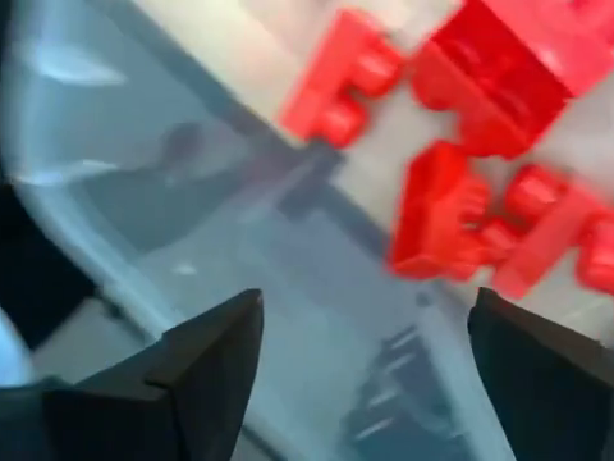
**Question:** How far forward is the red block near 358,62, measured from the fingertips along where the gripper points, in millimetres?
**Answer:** That'd be 112 mm.

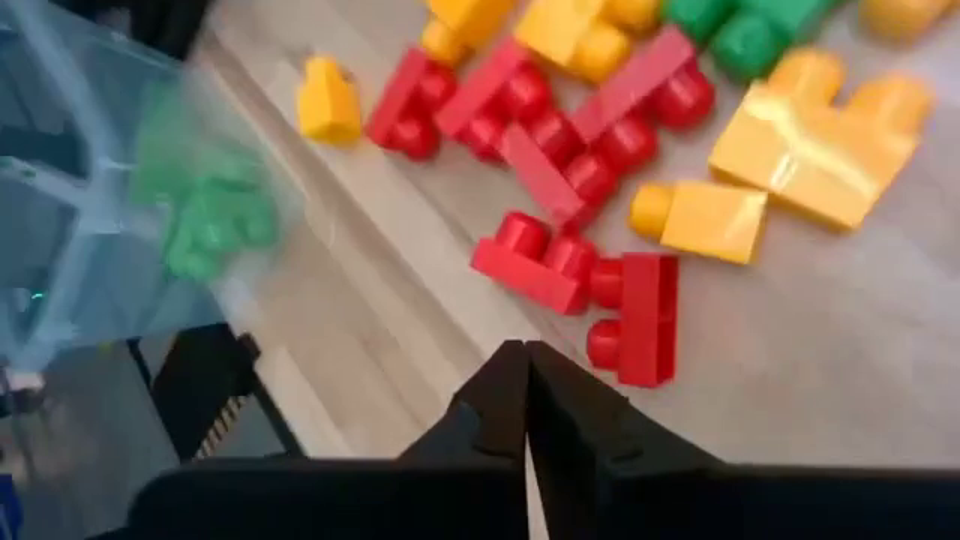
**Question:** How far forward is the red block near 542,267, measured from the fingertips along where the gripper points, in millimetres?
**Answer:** That'd be 141 mm.

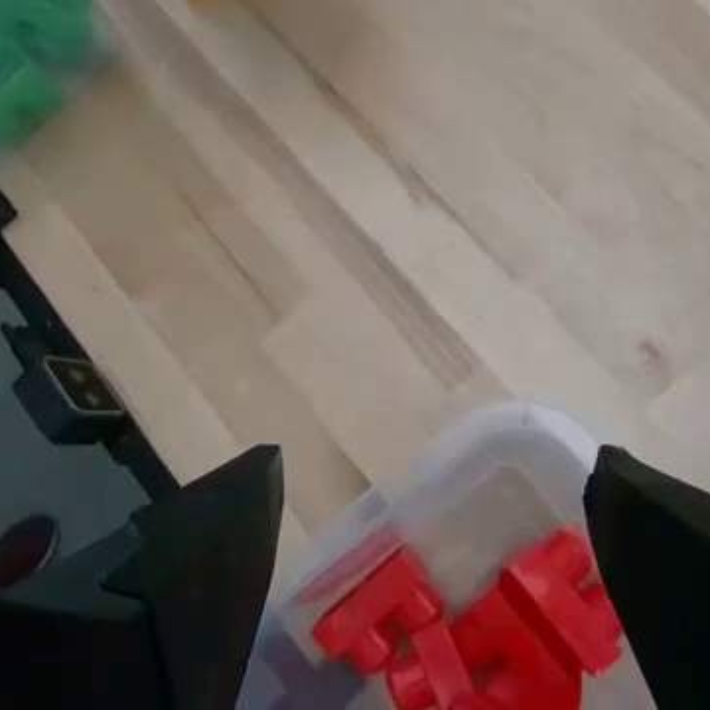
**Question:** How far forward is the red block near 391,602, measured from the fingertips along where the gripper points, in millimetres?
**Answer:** That'd be 166 mm.

